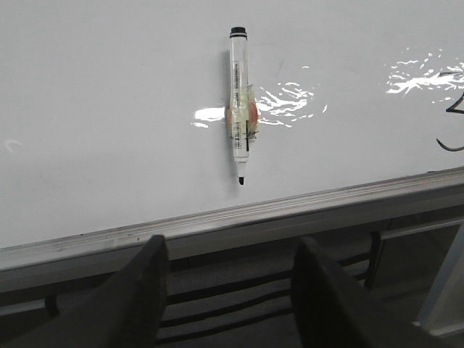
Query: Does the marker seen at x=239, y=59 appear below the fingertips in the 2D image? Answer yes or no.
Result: No
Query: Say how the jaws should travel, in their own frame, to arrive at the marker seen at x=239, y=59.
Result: Right by 0.4 in, up by 1.7 in and forward by 8.7 in
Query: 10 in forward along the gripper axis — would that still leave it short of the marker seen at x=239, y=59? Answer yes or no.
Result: No
